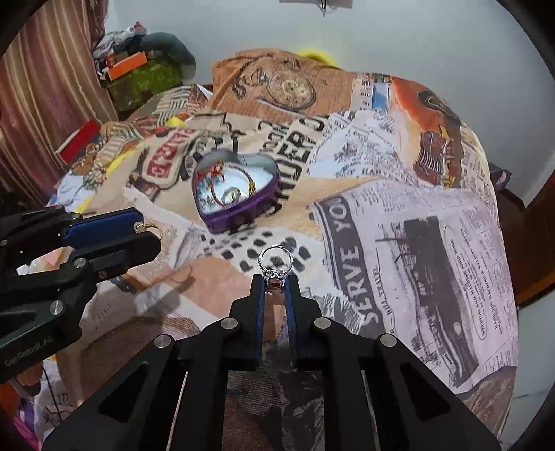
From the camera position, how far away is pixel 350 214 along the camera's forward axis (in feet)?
0.568

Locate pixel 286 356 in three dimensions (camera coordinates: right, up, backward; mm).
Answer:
(10, -77, -114)

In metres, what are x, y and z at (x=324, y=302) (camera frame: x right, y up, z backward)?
(0.037, -0.049, -0.136)

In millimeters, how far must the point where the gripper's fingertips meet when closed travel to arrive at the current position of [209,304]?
47

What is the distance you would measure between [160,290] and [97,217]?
0.074 m

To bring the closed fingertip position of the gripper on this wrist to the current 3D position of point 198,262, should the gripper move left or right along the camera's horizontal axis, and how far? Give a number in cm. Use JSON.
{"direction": "left", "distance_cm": 5.9}

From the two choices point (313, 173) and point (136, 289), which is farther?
point (313, 173)

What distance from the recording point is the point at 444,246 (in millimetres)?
167

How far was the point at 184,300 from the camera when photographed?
0.455 ft

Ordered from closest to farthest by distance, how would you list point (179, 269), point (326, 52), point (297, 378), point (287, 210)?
point (297, 378) < point (179, 269) < point (287, 210) < point (326, 52)

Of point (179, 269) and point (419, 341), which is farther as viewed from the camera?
point (179, 269)

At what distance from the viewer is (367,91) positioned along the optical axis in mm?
487

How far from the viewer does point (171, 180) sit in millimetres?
276

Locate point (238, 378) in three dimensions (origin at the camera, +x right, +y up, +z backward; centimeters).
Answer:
(-1.9, -8.7, -10.3)

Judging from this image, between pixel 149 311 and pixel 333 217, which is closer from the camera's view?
pixel 149 311

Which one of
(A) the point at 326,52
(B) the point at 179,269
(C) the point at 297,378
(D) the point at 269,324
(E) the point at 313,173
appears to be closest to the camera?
(C) the point at 297,378

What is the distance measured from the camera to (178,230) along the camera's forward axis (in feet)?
0.734

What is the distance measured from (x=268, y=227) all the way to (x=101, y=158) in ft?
2.626

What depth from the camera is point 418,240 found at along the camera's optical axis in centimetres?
16.7

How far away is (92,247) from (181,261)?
0.407 ft

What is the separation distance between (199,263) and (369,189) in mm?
169

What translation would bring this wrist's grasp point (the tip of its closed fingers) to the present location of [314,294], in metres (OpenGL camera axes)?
(0.029, -0.008, -0.011)

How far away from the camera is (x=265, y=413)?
0.087 m

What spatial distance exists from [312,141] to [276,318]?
0.251 metres

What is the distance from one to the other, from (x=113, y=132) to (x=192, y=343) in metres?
0.999

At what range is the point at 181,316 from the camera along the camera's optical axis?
0.427ft

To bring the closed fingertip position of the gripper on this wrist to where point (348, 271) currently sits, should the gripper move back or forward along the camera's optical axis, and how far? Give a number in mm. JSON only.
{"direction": "forward", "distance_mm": 21}
